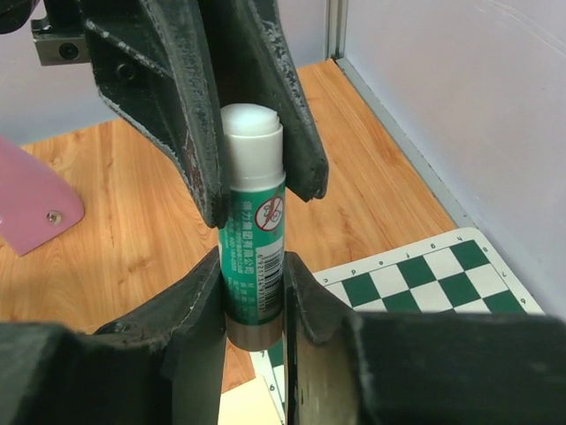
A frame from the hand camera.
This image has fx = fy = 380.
- What depth does the camera see point 447,199 at? I need it in centimetres. A rough figure will do. Leave out the unit.
= 55
- Could you check if point 171,224 is closer to the camera than 26cm? Return a boolean.
= False
- Tell me the distance from the viewpoint to point 417,66. I need it in centimetres. A rough figure will do. Leave out the unit.
= 55
- Depth of point 446,239 from the viewer? I need it in centimetres. A rough figure will do. Leave out the unit.
= 50
- i need the depth for point 75,173
I need it in centimetres. A rough figure will do. Leave out the unit.
= 62
